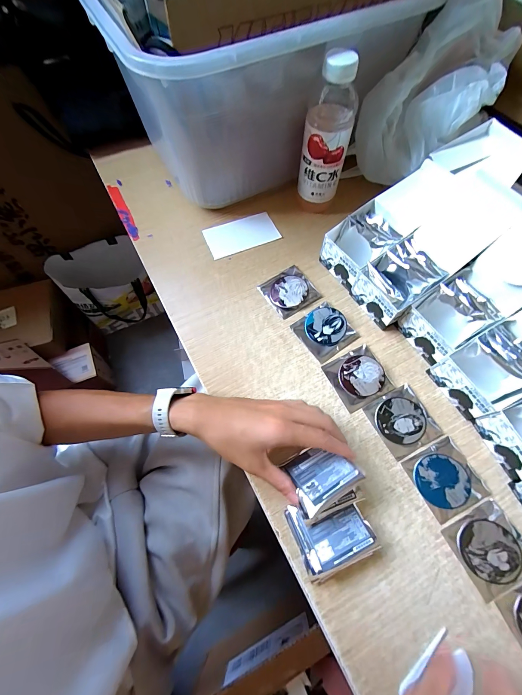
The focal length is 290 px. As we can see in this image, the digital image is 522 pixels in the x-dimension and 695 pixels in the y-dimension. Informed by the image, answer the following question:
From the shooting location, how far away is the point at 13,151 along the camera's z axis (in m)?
0.855

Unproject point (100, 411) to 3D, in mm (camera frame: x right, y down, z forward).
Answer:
(-190, 76, 349)

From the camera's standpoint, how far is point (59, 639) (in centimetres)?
23.8

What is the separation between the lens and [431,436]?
1.155 feet

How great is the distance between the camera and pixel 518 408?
0.326m

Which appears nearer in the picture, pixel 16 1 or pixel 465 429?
pixel 465 429

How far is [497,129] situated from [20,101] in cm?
104.3

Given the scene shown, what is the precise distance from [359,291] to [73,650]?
474mm

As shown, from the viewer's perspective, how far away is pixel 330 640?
285mm

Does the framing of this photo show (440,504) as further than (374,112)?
No

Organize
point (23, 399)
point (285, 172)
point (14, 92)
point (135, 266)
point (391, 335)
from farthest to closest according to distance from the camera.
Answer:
point (135, 266)
point (14, 92)
point (285, 172)
point (391, 335)
point (23, 399)

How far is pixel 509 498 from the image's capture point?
13.00 inches

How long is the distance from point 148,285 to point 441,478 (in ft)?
3.684

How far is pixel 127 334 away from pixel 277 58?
122.3 centimetres

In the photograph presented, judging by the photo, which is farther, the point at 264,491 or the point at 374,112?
the point at 374,112

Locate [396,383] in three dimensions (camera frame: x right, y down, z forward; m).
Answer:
(0.177, 0.047, 0.385)

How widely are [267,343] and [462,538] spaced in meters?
0.309

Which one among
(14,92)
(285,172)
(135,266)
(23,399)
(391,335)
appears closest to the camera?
(23,399)

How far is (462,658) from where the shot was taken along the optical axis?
274 mm

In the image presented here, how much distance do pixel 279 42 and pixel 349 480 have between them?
0.462 metres

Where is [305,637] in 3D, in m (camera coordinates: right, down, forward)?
(0.075, 0.487, 0.494)

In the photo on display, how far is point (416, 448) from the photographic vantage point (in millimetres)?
351

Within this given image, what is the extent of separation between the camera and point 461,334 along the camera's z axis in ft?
1.213
